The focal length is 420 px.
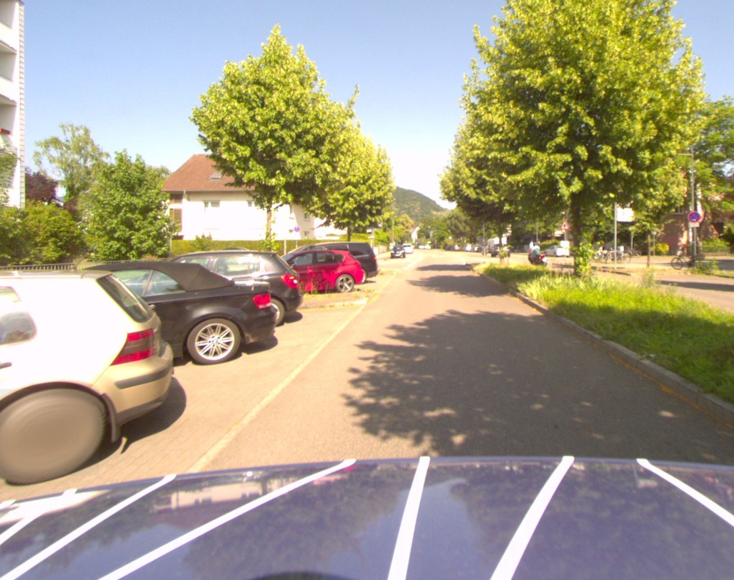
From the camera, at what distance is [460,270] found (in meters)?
23.3

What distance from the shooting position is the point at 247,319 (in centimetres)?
625

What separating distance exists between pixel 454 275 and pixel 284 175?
11.7 meters

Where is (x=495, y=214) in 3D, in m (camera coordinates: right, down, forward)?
(6.73, -3.90, 20.93)

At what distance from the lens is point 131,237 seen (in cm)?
2583

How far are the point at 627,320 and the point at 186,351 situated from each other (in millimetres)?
6596

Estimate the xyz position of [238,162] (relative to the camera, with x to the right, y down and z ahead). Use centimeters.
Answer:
(-287, -296, 1003)

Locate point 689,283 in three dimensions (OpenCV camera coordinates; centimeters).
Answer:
(1262, -19, 1503)

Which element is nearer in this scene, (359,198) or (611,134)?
(611,134)

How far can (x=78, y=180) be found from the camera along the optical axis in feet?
179

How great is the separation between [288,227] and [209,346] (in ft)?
130

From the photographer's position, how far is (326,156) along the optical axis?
1081 cm

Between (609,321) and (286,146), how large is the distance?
7806 mm

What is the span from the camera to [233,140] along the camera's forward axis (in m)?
9.76

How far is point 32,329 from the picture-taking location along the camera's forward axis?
10.9 ft

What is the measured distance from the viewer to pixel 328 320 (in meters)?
10.00

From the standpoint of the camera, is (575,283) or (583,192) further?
(575,283)

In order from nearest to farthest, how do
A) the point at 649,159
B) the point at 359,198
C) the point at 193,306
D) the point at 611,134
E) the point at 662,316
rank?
the point at 193,306, the point at 662,316, the point at 611,134, the point at 649,159, the point at 359,198

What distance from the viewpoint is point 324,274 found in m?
13.6

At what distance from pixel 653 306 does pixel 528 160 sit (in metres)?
4.59

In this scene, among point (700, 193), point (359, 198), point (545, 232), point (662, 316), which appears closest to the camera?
point (662, 316)

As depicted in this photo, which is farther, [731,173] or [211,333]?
[731,173]

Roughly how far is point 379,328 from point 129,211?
2049 cm
